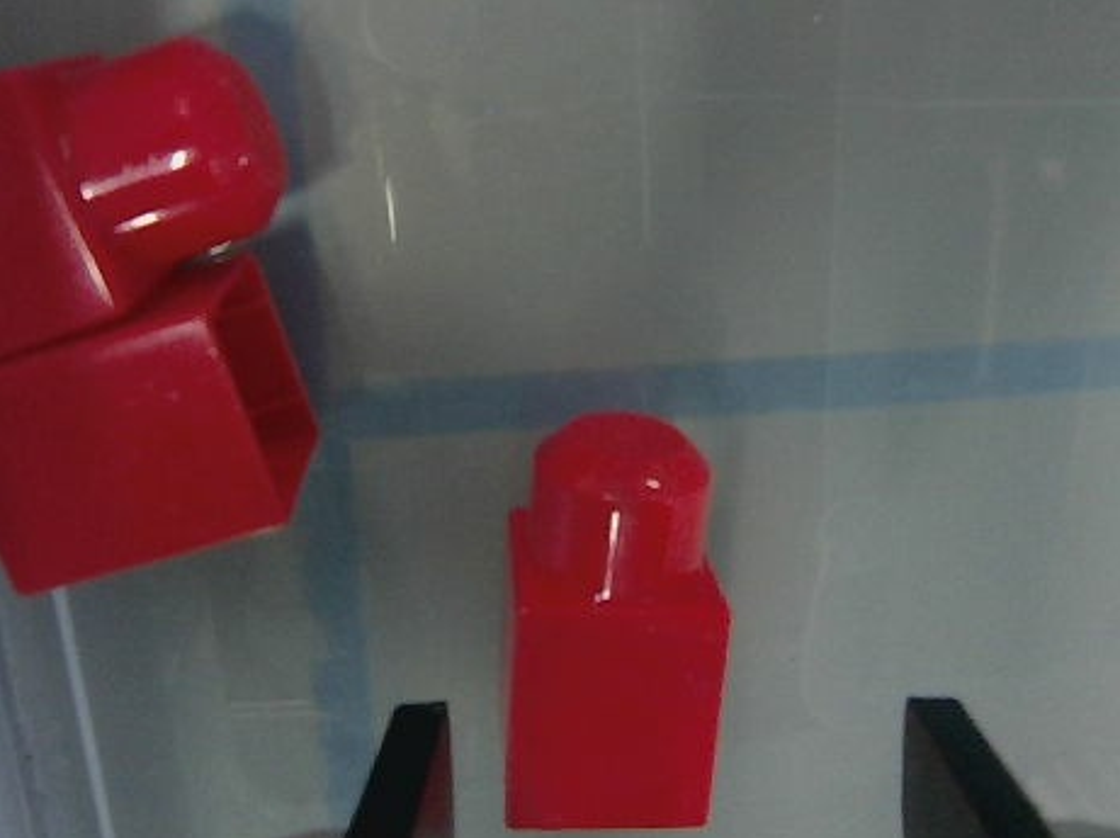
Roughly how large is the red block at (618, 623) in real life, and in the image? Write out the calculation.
Physical size ≈ 6.0 cm
Endpoints: (615, 826), (623, 413)
Size in pixels = √((623 - 615)² + (826 - 413)²) = 413 px
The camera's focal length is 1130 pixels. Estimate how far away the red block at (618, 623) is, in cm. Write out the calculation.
Depth = focal length × physical size / size in pixels = 1130 × 6.0 / 413 = 16.4 cm
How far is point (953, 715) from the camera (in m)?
0.146
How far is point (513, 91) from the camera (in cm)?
17.1
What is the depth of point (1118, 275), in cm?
19.2
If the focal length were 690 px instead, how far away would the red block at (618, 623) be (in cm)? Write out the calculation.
Depth = focal length × physical size / size in pixels = 690 × 6.0 / 413 = 10.0 cm
